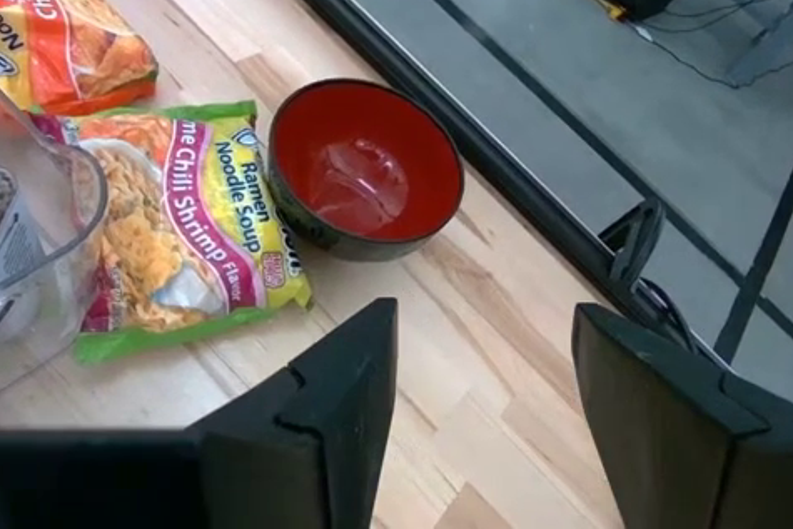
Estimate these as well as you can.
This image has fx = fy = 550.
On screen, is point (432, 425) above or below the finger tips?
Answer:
below
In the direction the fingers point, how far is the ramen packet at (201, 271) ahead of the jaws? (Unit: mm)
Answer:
149 millimeters
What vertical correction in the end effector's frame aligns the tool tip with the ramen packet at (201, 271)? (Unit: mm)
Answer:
down 57 millimeters
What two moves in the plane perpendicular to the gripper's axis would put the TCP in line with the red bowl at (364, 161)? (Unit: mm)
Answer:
left 57 millimeters, down 23 millimeters
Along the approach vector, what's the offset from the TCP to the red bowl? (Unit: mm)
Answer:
240 millimeters
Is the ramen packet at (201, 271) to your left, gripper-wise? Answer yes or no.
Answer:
yes
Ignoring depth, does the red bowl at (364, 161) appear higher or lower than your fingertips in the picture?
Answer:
higher
